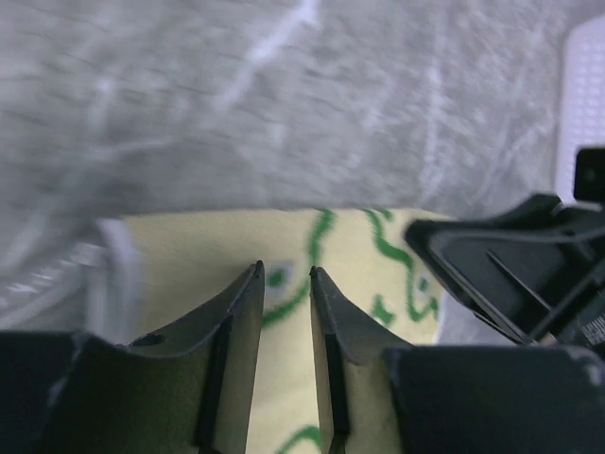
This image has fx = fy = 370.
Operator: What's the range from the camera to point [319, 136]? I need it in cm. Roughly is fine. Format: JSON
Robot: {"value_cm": 18}
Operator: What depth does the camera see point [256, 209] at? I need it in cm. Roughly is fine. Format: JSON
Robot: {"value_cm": 17}
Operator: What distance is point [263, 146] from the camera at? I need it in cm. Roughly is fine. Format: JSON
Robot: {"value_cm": 16}
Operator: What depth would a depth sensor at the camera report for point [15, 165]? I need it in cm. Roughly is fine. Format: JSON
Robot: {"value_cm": 11}
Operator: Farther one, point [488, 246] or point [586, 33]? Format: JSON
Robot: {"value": "point [586, 33]"}
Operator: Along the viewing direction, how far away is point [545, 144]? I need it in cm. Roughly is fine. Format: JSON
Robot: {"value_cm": 41}
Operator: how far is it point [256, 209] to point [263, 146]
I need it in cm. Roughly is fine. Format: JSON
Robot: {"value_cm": 3}
